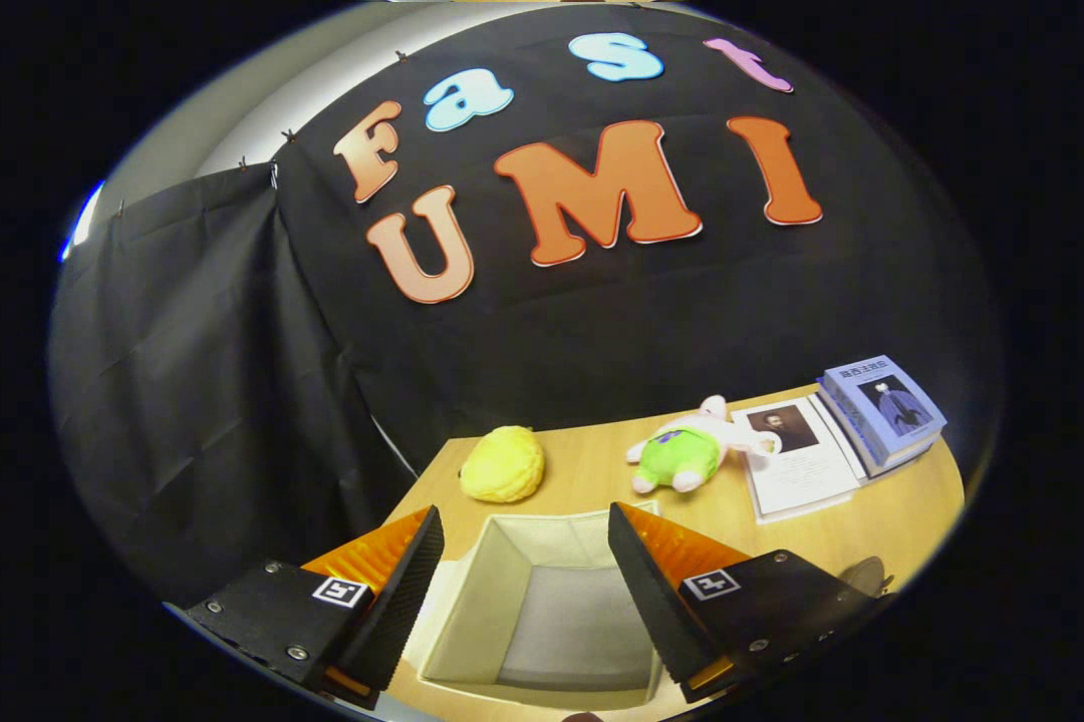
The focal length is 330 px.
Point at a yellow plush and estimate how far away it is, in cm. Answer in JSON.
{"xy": [502, 462], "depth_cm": 55.1}
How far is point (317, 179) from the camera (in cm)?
68.2
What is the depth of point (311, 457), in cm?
82.8
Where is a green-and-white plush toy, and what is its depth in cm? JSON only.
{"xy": [691, 451], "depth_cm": 38.9}
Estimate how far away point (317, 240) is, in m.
0.797
